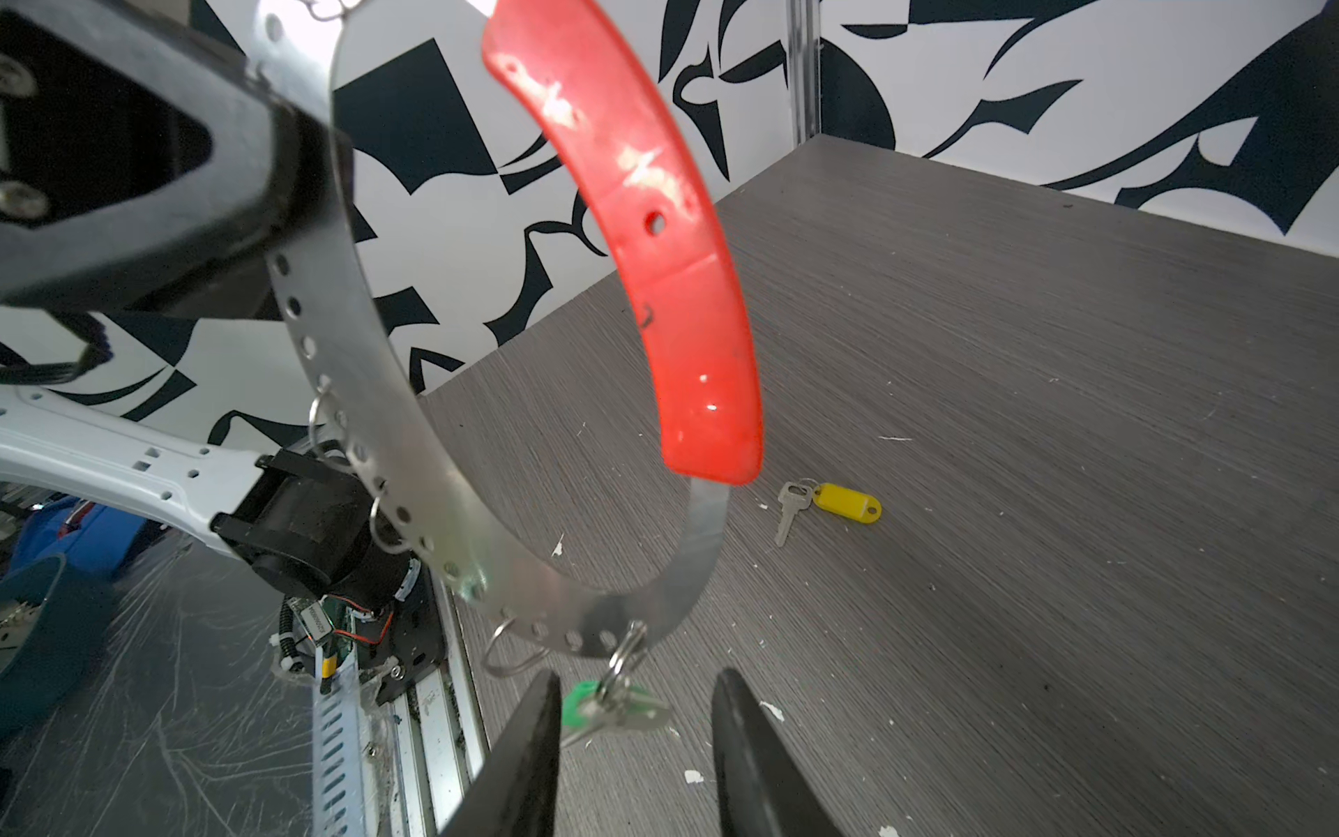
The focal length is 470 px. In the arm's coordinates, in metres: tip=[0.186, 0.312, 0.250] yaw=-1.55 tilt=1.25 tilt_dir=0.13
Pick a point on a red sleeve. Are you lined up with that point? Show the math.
Red sleeve: pixel (674, 252)
Spot straight below the gripper: (772, 824)
Error right in the image ≈ 0.029 m, ignoring height (the point only appears left of the landing spot because of the viewpoint)
Error up in the image ≈ 0.037 m
Image right, in the arm's axes = (cos(yaw), sin(yaw)) = (cos(-1.55), sin(-1.55)) = (0.021, -1.000)
Image up, in the arm's axes = (-sin(yaw), cos(yaw)) = (1.000, 0.021)
Move = error right × image right + error up × image up = 0.029 × (0.021, -1.000) + 0.037 × (1.000, 0.021) = (0.038, -0.028) m
New position = tip + move = (0.186, 0.312) + (0.038, -0.028) = (0.224, 0.284) m
Length of the move = √(0.038² + (-0.028)²) = 0.047 m
Lined up (within 0.02 m)? 0.047 ≥ 0.02, so no
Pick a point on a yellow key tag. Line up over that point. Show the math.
Yellow key tag: pixel (845, 500)
Spot straight below the gripper: (772, 824)
Error right in the image ≈ 0.091 m
Error up in the image ≈ 0.173 m
Image right, in the arm's axes = (cos(yaw), sin(yaw)) = (cos(-1.55), sin(-1.55)) = (0.021, -1.000)
Image up, in the arm's axes = (-sin(yaw), cos(yaw)) = (1.000, 0.021)
Move = error right × image right + error up × image up = 0.091 × (0.021, -1.000) + 0.173 × (1.000, 0.021) = (0.175, -0.087) m
New position = tip + move = (0.186, 0.312) + (0.175, -0.087) = (0.361, 0.225) m
Length of the move = √(0.175² + (-0.087)²) = 0.195 m
Lined up before moving (within 0.02 m)? 0.195 ≥ 0.02, so no
